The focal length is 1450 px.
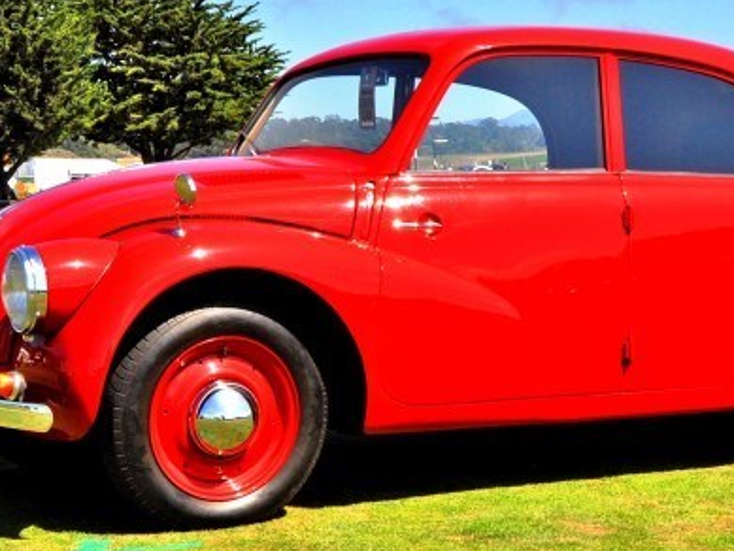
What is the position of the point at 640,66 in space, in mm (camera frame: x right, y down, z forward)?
(1064, -811, 5600)

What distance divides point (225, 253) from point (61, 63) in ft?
152

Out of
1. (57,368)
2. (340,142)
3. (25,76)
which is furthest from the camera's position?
(25,76)

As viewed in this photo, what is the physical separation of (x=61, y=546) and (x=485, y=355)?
1.59m

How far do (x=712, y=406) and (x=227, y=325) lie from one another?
202 cm

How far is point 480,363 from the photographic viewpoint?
17.0ft

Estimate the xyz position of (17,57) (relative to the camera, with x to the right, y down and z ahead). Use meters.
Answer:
(-11.44, -7.16, 48.28)

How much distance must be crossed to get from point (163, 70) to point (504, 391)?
54569mm

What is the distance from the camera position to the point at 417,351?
16.7ft

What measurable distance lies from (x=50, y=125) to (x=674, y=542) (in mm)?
46363

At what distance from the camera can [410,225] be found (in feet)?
16.8

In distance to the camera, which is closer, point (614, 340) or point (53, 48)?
point (614, 340)

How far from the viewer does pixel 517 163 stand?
17.8ft

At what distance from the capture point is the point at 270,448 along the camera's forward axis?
497 centimetres

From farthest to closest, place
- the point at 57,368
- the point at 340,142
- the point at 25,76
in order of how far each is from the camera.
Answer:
the point at 25,76, the point at 340,142, the point at 57,368

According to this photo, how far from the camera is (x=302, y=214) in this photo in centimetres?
496

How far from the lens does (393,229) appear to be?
509 cm

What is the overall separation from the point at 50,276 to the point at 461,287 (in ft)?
4.70

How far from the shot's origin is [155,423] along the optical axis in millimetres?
4783

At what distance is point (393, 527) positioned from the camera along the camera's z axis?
15.9 ft

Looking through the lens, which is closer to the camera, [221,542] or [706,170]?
[221,542]

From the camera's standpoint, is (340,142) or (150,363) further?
(340,142)

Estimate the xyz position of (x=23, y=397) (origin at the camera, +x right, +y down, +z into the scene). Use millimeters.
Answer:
(-1105, 392, 4741)
